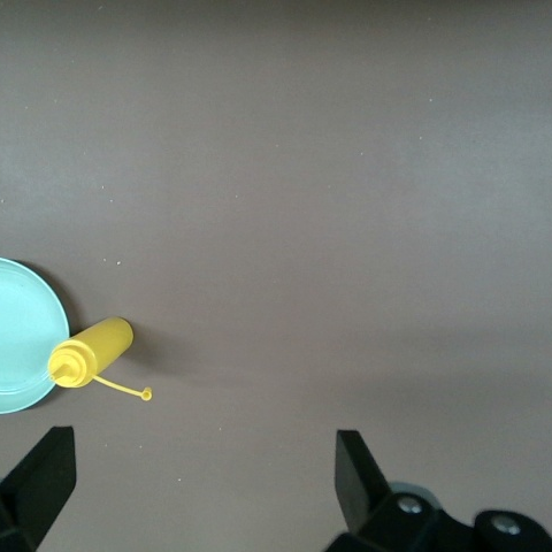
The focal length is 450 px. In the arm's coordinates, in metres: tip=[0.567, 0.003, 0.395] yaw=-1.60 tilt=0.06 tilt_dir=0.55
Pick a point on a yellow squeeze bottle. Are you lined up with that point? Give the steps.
Yellow squeeze bottle: pixel (81, 357)
Where the gripper would land: (237, 305)
Error right in the picture ≈ -0.143 m
Error up in the picture ≈ -0.029 m
Picture right, in the arm's axes = (cos(yaw), sin(yaw)) = (cos(-1.60), sin(-1.60)) = (-0.029, -1.000)
Picture up, in the arm's axes = (-sin(yaw), cos(yaw)) = (1.000, -0.029)
Move = error right * picture right + error up * picture up = -0.143 * (-0.029, -1.000) + (-0.029) * (1.000, -0.029) = (-0.025, 0.144) m
Target = tip + move = (0.567, 0.003) + (-0.025, 0.144) = (0.542, 0.147) m
Distance to move = sqrt((-0.025)^2 + 0.144^2) = 0.146 m
Lined up (within 0.02 m)? 0.146 >= 0.02, so no
